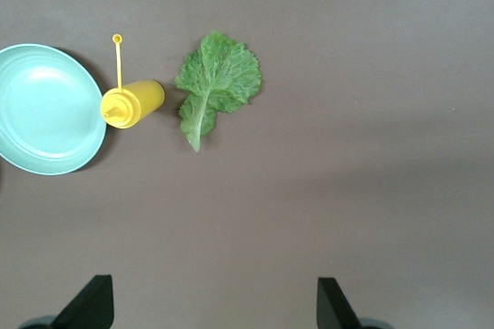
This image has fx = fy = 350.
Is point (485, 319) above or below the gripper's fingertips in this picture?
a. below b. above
a
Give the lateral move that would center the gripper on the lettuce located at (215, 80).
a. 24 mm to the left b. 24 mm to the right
a
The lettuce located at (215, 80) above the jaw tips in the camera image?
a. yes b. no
a
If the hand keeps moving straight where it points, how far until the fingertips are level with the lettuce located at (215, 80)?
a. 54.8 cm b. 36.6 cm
b
